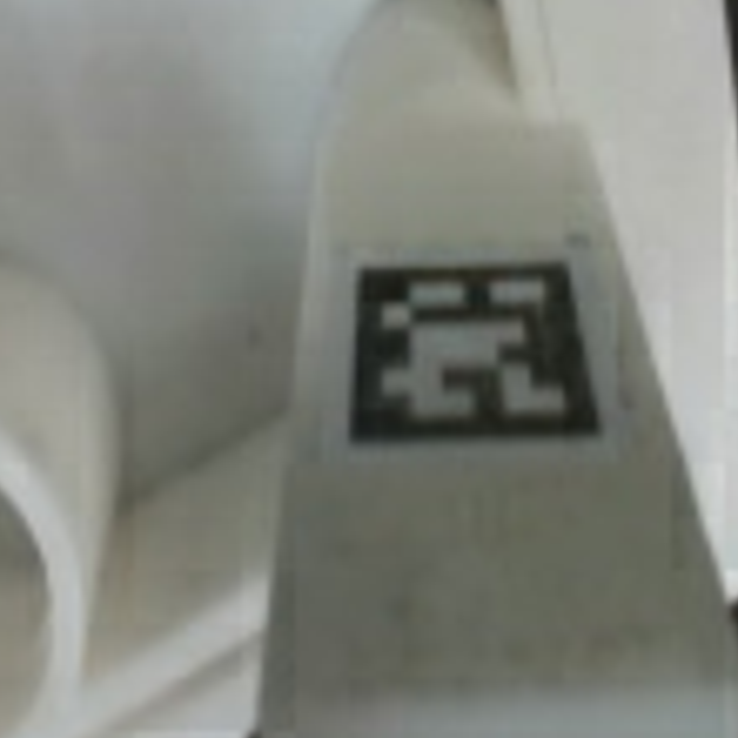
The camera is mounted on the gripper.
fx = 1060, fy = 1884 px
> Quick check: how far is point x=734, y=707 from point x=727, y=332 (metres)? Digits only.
0.074
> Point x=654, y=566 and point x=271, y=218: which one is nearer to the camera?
point x=654, y=566
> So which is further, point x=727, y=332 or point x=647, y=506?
point x=727, y=332
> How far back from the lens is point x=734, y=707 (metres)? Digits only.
0.068
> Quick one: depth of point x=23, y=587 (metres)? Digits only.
0.167
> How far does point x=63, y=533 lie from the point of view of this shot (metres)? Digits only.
0.142
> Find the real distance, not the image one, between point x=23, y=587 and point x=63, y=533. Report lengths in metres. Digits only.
0.029
